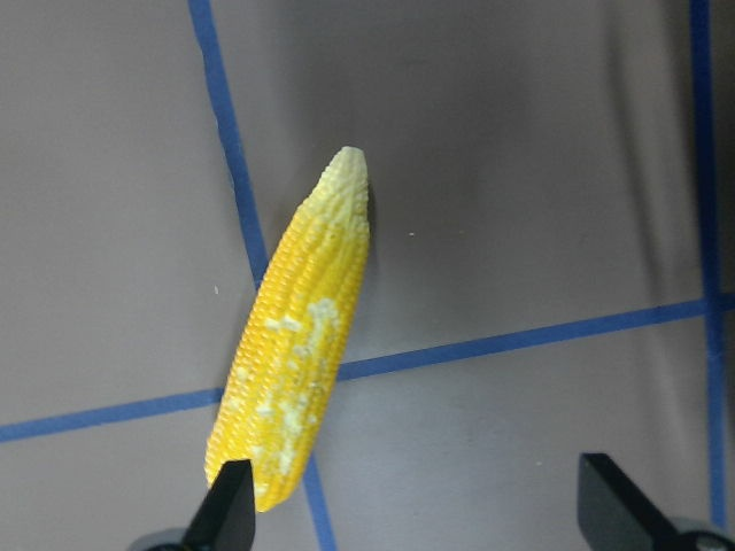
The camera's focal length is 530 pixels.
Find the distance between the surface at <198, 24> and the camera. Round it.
I'd estimate 25cm.

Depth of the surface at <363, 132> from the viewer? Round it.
Maybe 27cm.

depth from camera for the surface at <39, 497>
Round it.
31cm or so.

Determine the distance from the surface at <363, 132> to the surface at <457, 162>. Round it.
Close to 5cm.

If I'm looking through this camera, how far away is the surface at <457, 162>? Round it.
I'd estimate 28cm.

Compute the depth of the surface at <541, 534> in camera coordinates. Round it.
I'd say 33cm.

